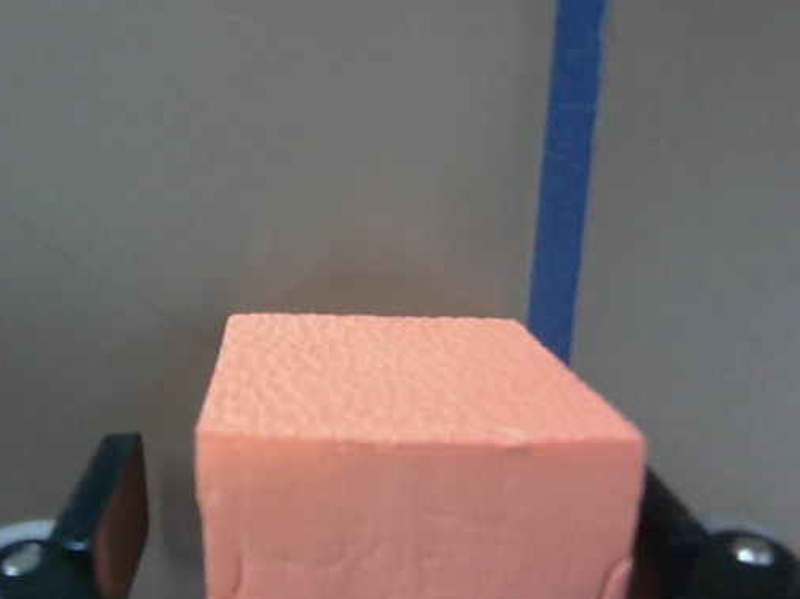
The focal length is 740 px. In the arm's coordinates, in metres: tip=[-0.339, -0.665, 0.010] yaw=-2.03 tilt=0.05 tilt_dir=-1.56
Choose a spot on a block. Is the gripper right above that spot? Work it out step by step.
Block: pixel (419, 485)
Where the gripper would land: (357, 456)
Gap right in the image: about 0.002 m
Gap up in the image: about 0.022 m (as if seen from straight overhead; perspective puts the point's pixel below the landing spot)
Image right, in the arm's axes = (cos(yaw), sin(yaw)) = (cos(-2.03), sin(-2.03)) = (-0.443, -0.896)
Image up, in the arm's axes = (-sin(yaw), cos(yaw)) = (0.896, -0.443)
Move = gap right * image right + gap up * image up = 0.002 * (-0.443, -0.896) + 0.022 * (0.896, -0.443) = (0.019, -0.012) m
New position = tip + move = (-0.339, -0.665) + (0.019, -0.012) = (-0.320, -0.677) m
Length of the move = sqrt(0.019^2 + (-0.012)^2) = 0.022 m
Lined up (within 0.02 m)? 0.022 >= 0.02, so no
